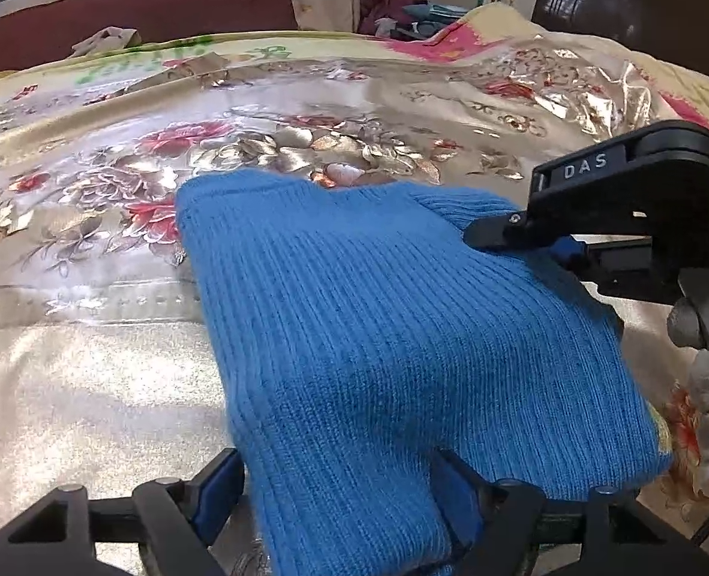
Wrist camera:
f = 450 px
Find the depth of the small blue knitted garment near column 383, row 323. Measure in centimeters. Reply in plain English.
From where the picture was taken, the small blue knitted garment near column 383, row 323 is about 15.1 centimetres away.
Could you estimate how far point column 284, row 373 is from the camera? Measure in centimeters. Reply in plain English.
The picture puts point column 284, row 373 at a depth of 13.5 centimetres.
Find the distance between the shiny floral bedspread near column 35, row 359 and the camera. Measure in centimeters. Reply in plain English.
The scene depth at the shiny floral bedspread near column 35, row 359 is 18.0 centimetres.
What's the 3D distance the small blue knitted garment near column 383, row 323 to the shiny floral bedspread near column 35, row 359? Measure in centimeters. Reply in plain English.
The distance of the small blue knitted garment near column 383, row 323 from the shiny floral bedspread near column 35, row 359 is about 17.2 centimetres.
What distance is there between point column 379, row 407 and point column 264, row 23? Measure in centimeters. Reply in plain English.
Point column 379, row 407 and point column 264, row 23 are 201.4 centimetres apart.
